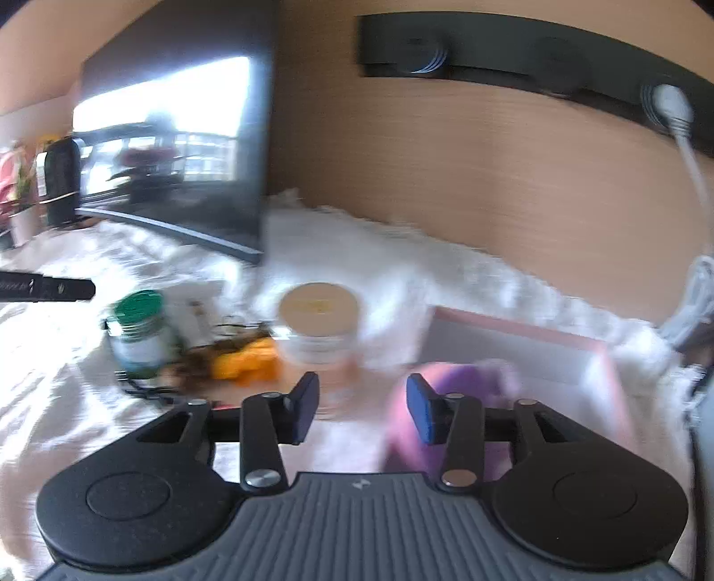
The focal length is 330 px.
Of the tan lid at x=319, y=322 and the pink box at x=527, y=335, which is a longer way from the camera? pink box
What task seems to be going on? Possibly sorting objects into a box
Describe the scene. A black two-fingered gripper reaches over a surface covered in crumpled whitish cloth. On it are a couple of jars, some small clutter and an open box with a soft, colourful item at its near side. A dark screen stands at the back left, and a power strip with a plug is mounted on the wall.
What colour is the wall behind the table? Light wood brown
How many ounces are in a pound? 16 ounces
